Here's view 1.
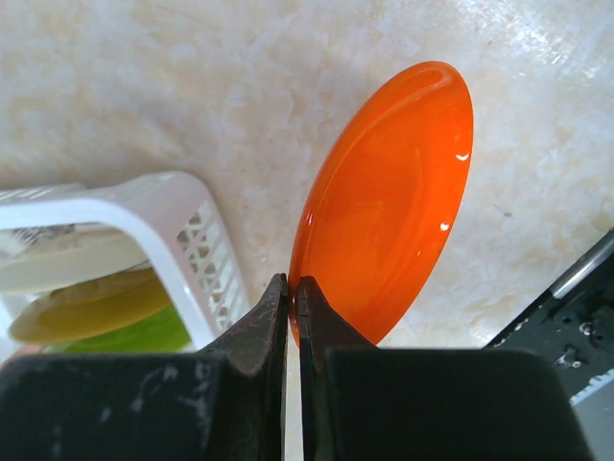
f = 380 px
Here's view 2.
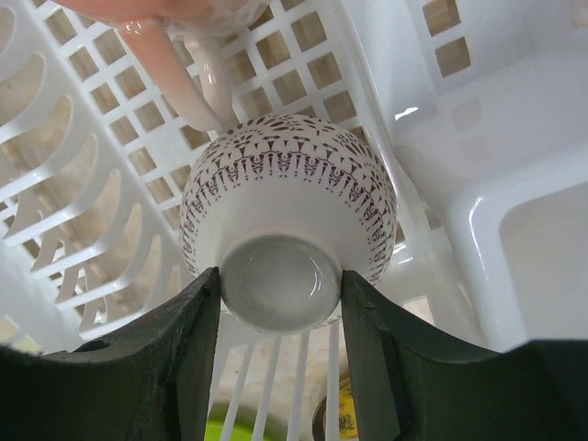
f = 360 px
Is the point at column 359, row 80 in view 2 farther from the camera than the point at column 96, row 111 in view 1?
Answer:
No
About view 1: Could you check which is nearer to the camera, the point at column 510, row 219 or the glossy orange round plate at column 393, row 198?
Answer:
glossy orange round plate at column 393, row 198
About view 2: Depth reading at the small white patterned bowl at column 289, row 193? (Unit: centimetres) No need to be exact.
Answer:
14
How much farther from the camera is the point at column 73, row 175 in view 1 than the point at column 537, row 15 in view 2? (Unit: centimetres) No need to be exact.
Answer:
22
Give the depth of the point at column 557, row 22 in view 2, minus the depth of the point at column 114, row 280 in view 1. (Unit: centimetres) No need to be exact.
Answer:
-15
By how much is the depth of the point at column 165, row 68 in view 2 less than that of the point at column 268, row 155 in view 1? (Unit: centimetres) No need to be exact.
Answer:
23
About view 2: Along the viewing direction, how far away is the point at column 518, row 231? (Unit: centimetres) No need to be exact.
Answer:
22
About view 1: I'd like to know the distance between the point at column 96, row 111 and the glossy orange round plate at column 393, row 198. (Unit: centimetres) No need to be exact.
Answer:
31
